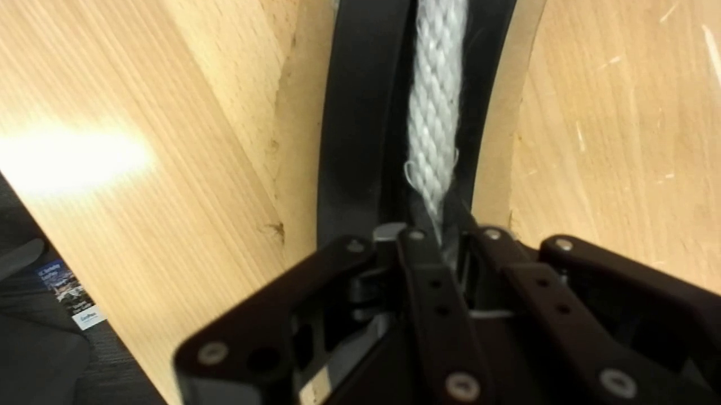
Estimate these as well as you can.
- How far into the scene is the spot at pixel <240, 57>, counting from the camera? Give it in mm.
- 213 millimeters from the camera.
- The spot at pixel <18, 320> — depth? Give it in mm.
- Maybe 1184 millimeters.
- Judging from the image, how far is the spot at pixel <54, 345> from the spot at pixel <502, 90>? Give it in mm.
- Best guess: 1413 millimeters.
